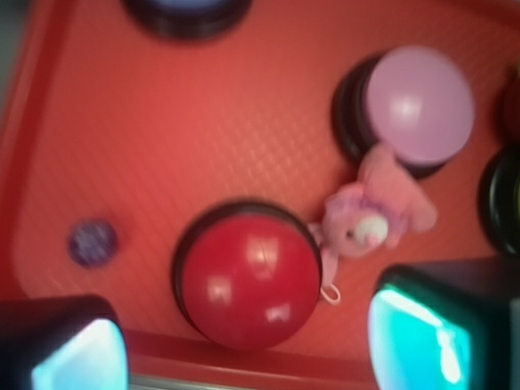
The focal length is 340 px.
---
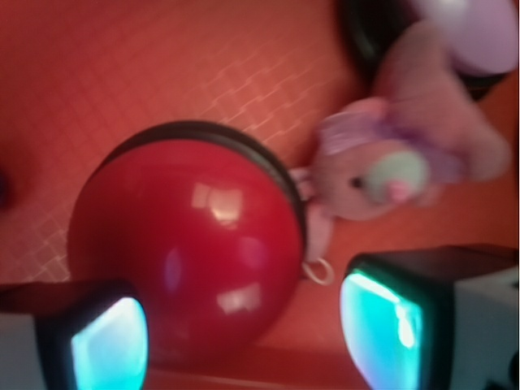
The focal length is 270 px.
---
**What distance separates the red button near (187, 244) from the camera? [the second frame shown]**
About 68 mm from the camera.

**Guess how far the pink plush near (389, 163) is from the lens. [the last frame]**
That's 78 mm.

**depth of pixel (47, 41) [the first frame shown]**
Somewhere near 182 mm.

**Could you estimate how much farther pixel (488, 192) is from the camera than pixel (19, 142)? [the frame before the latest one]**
Pixel (488, 192) is 45 mm farther back.

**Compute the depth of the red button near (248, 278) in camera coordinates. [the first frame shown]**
That's 159 mm.

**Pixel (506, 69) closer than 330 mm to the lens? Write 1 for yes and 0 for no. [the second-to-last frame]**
1

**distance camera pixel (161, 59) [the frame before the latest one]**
Looks like 200 mm.

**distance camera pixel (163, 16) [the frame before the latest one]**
About 189 mm.

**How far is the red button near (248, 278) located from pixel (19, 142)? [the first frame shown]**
About 146 mm apart.

